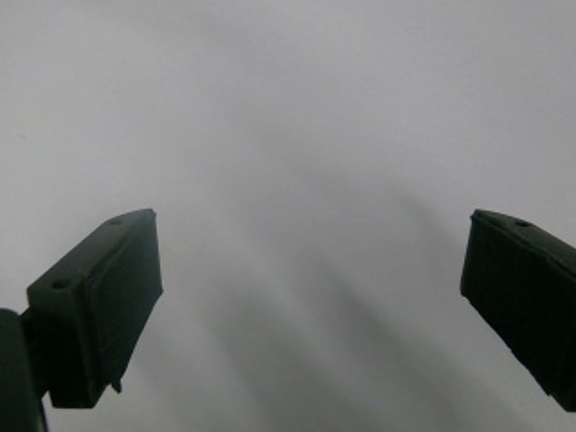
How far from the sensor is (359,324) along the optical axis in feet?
0.414

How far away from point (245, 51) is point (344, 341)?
0.119m

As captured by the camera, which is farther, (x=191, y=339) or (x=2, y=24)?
(x=2, y=24)

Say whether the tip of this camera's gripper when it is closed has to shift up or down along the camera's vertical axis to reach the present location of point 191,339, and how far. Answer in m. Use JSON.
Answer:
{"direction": "down", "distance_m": 0.030}

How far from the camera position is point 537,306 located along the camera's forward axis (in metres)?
0.078

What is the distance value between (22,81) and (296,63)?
0.108 metres

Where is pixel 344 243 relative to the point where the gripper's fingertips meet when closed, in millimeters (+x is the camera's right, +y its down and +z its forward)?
(14, 1, 23)

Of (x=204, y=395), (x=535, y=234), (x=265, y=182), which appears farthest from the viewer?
(x=265, y=182)

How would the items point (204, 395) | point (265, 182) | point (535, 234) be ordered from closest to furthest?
point (535, 234), point (204, 395), point (265, 182)

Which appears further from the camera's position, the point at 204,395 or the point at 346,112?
the point at 346,112

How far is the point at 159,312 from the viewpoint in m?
0.123

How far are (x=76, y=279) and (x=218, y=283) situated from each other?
2.54 inches

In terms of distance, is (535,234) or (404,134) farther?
(404,134)

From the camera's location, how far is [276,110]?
15.2 cm

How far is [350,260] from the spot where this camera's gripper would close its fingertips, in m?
0.027

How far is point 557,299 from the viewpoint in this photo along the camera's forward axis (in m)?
0.074

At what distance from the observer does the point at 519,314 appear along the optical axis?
8.4 cm

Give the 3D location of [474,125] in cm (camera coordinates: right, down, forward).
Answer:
(7.4, -3.6, 15.7)

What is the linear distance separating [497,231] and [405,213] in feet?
0.172

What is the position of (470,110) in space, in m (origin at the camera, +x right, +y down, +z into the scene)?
(0.073, -0.042, 0.159)

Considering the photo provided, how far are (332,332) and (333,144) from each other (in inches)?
2.68

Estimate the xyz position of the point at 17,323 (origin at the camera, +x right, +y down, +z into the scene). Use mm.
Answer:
(-44, 17, 61)

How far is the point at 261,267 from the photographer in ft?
0.427

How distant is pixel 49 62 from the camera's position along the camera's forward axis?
0.152 m

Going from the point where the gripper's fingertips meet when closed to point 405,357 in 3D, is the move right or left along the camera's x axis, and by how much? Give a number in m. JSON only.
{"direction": "right", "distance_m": 0.032}

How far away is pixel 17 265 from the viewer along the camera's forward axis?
0.407ft

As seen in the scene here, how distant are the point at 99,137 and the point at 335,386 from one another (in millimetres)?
119
